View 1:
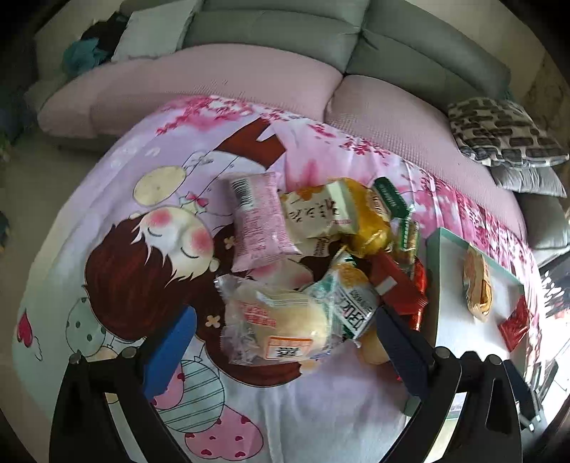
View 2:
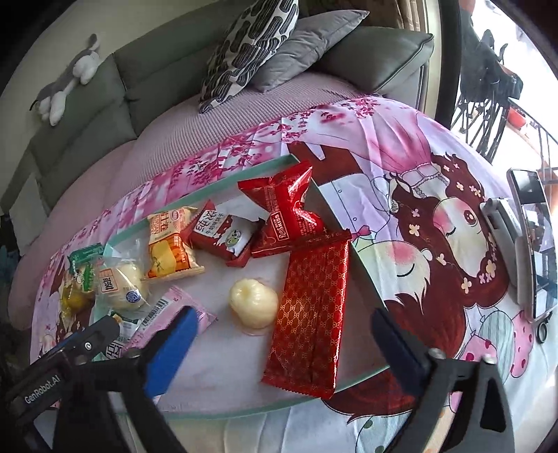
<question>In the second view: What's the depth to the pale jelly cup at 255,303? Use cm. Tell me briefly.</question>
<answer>About 14.6 cm.</answer>
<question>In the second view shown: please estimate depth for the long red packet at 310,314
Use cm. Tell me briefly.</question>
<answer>Maybe 14.3 cm.</answer>
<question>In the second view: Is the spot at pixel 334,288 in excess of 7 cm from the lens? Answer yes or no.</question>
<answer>Yes</answer>
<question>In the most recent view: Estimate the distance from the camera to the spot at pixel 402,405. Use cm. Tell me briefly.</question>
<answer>About 10.8 cm.</answer>
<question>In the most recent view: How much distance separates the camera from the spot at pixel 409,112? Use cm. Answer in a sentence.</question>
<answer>It's 29.6 cm away.</answer>
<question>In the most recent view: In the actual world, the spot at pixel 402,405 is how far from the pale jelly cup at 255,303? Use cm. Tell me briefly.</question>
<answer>Looks like 14.0 cm.</answer>
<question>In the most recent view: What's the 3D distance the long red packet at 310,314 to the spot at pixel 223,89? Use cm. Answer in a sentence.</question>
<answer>It comes to 53.8 cm.</answer>
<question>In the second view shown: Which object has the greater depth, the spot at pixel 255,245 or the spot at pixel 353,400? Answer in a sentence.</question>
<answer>The spot at pixel 255,245 is deeper.</answer>
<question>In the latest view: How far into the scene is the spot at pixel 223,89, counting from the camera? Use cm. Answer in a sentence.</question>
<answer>The depth is 41.1 cm.</answer>
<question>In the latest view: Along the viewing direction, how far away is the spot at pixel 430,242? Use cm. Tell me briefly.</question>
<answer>Approximately 16.9 cm.</answer>
